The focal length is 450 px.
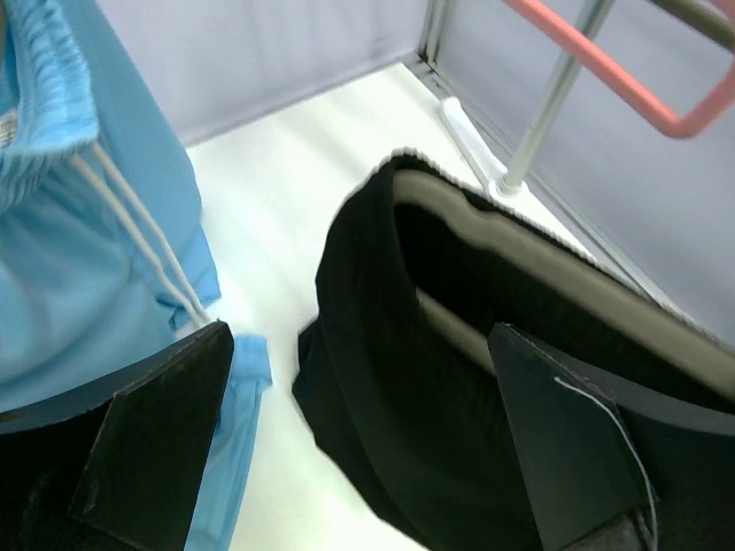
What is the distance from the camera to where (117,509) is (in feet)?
0.269

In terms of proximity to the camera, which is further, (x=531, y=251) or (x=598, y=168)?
(x=598, y=168)

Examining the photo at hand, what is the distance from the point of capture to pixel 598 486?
3.29 inches

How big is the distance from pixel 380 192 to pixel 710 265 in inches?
22.14

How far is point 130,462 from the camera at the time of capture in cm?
8.6

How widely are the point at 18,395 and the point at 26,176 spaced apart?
0.089m

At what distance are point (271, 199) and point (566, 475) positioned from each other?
1.840 ft

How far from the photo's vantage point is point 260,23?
0.575 metres

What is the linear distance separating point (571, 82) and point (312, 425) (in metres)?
0.429

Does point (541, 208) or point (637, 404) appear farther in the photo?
point (541, 208)

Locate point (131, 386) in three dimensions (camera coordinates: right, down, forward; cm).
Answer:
(-4.9, 2.2, 9.1)

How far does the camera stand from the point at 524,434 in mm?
122

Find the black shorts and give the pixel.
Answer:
(379, 379)

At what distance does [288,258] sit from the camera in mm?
568

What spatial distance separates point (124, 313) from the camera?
0.306 metres

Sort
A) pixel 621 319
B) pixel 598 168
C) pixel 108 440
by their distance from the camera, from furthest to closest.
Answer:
pixel 598 168 → pixel 621 319 → pixel 108 440

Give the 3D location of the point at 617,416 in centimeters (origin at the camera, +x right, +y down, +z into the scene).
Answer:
(4.4, 2.4, 7.8)

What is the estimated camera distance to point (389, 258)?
18.8 cm
